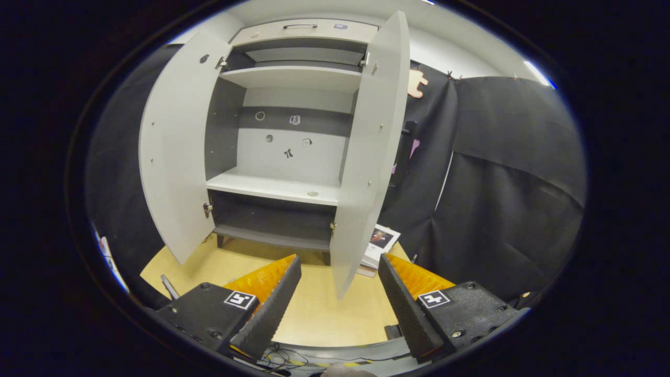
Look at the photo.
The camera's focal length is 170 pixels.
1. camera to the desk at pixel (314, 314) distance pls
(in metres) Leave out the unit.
0.430
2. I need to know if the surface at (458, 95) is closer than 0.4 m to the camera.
nope
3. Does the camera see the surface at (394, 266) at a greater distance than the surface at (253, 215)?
nope
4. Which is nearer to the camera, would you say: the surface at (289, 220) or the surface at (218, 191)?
surface at (218, 191)
